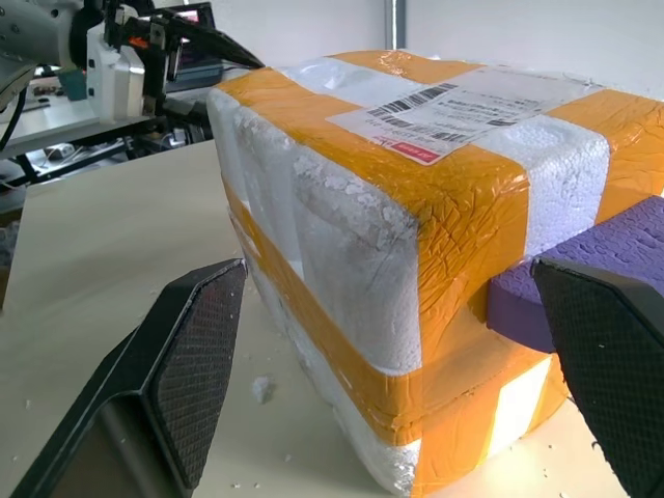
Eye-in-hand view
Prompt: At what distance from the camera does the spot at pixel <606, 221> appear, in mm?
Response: 134 mm

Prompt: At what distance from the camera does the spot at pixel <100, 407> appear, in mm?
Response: 55 mm

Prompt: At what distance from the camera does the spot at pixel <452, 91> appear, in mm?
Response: 163 mm

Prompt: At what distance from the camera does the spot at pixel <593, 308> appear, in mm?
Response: 78 mm

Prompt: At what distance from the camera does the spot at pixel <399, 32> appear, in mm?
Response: 961 mm

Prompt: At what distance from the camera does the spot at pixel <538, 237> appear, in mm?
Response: 118 mm

